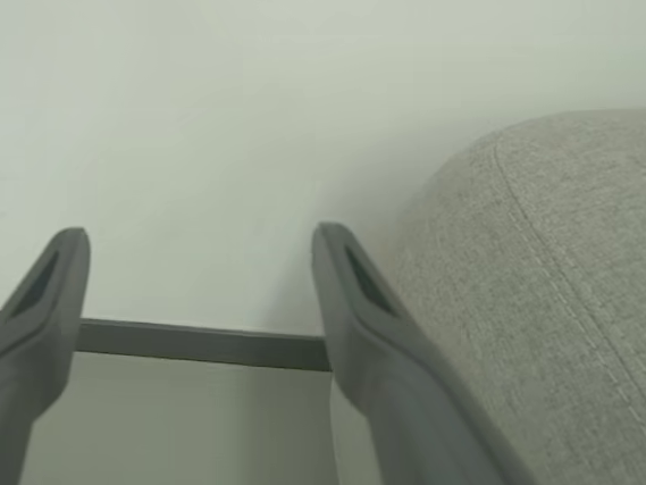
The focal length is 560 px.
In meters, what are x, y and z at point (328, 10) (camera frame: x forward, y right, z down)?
(0.345, 0.002, -0.135)

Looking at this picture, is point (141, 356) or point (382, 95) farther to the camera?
point (141, 356)

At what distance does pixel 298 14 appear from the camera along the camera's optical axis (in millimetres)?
343

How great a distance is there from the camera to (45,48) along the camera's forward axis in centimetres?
33.5

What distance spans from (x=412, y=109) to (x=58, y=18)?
0.231 meters

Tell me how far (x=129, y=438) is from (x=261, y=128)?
11.14 inches

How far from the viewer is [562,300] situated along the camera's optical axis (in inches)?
8.07

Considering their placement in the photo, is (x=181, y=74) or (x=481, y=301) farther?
(x=181, y=74)

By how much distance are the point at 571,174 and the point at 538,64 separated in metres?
0.156

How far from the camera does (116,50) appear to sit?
34.2 cm

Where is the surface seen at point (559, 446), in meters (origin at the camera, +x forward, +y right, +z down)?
(0.181, 0.067, 0.060)

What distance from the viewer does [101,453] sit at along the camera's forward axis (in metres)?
0.435

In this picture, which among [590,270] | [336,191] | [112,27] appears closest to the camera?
[590,270]

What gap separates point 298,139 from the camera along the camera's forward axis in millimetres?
394

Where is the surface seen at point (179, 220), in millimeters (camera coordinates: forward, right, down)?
(427, -109, -18)

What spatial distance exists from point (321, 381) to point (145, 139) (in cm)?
28.7

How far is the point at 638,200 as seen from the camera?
0.227 meters

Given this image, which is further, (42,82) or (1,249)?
(1,249)

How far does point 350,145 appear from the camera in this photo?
40.1cm

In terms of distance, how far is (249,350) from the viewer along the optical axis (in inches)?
20.36

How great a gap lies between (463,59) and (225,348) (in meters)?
0.305

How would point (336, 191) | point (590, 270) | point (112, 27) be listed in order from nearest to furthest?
point (590, 270), point (112, 27), point (336, 191)

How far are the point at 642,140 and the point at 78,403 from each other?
1.434 feet
